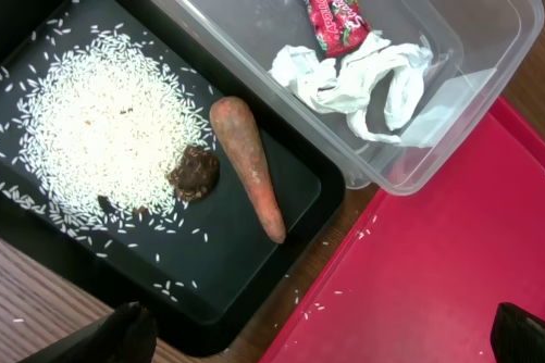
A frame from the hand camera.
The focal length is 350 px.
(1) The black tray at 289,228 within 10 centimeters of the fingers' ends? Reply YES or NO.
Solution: NO.
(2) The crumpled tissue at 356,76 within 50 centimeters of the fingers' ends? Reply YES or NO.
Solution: YES.
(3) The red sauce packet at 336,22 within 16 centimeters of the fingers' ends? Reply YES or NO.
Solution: NO.
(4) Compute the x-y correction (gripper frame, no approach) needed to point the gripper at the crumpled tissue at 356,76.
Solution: Right 2.8 centimeters; up 3.2 centimeters.
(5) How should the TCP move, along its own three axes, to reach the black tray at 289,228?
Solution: Left 3.0 centimeters; down 9.5 centimeters; forward 20.5 centimeters.
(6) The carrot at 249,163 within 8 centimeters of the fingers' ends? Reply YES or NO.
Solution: NO.
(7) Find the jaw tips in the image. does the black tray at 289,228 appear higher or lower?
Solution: Higher.
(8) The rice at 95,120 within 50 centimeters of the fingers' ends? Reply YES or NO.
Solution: YES.
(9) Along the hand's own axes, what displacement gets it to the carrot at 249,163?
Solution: Left 5.8 centimeters; down 2.7 centimeters; forward 19.2 centimeters.
